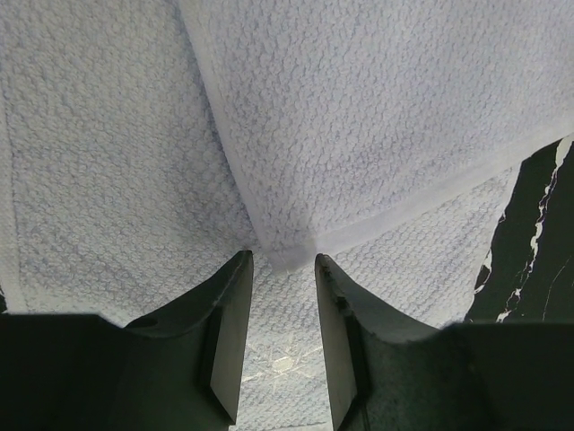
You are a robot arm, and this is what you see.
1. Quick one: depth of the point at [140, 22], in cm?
I'd estimate 11.5 centimeters.
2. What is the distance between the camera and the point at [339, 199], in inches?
The point at [339, 199] sits about 6.4 inches away.
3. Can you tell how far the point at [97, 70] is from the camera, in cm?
About 11.6 centimeters from the camera.
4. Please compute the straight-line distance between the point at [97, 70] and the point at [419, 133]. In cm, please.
They're about 13.6 centimeters apart.
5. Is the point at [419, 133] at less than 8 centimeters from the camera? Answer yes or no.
No
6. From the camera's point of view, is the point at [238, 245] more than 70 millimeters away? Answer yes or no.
Yes
